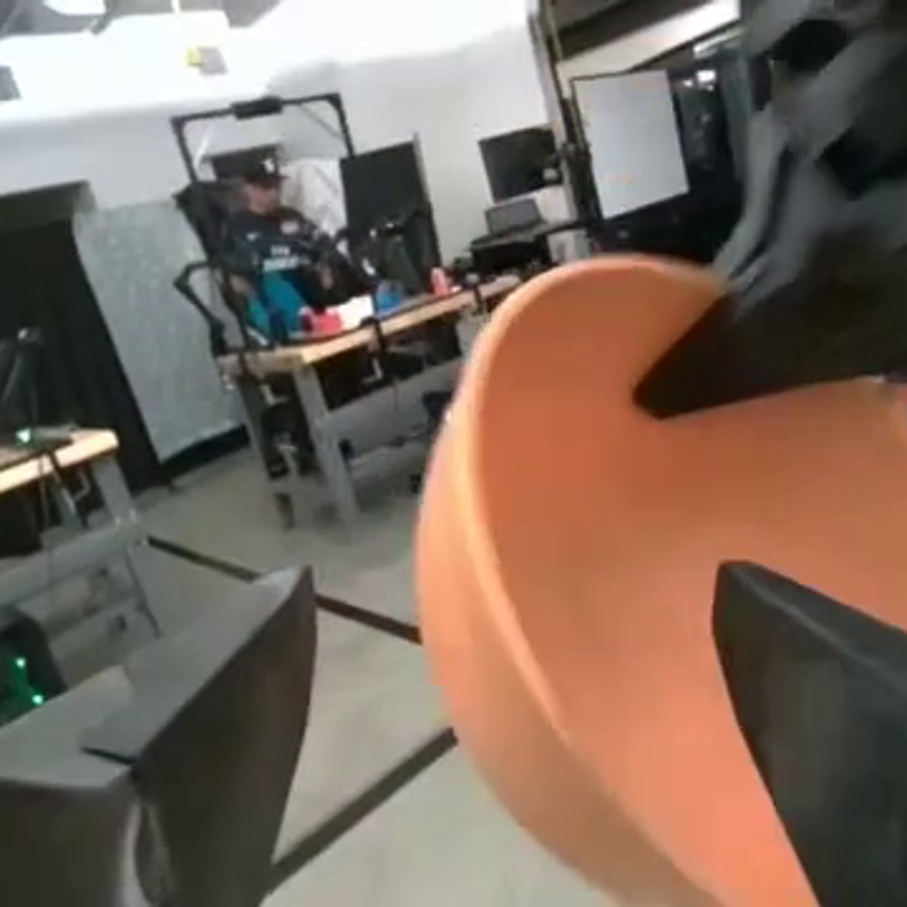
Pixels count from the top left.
I need to line up with the orange bowl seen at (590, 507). How far sideways?
1.2 in right
How far should the end effector advance along its axis to be level with the orange bowl?
3.9 in
